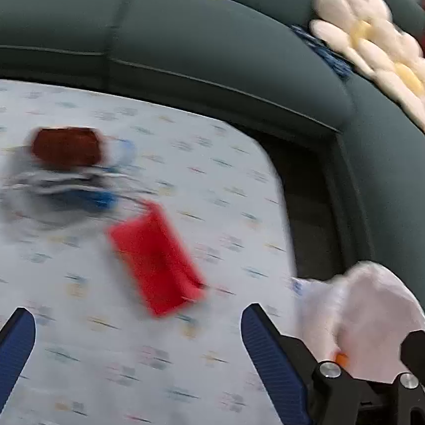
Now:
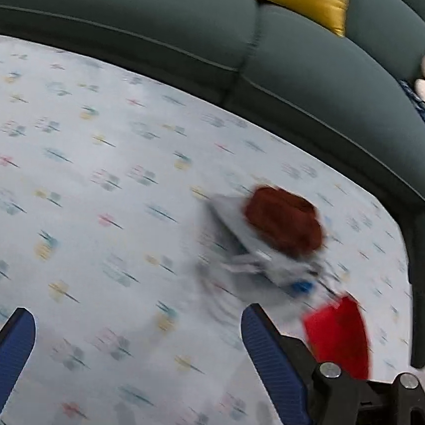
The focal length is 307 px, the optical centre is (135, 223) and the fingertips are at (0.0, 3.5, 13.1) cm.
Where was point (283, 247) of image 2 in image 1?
[46, 165]
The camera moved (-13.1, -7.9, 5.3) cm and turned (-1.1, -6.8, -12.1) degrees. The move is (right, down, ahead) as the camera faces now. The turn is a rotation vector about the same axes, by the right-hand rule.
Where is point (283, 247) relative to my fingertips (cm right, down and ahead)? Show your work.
In image 1: (46, 165)
Lens distortion: too large to triangulate
Depth by eye ~ 19.1 cm
Right of the camera ~ 10.0 cm
Down from the camera ~ 1.6 cm
Offset = (right, down, depth) - fingertips = (10.0, 1.6, 19.1) - (0.0, 3.5, 13.1) = (10.0, -1.9, 6.0) cm
Is that point where the fingertips would close? no
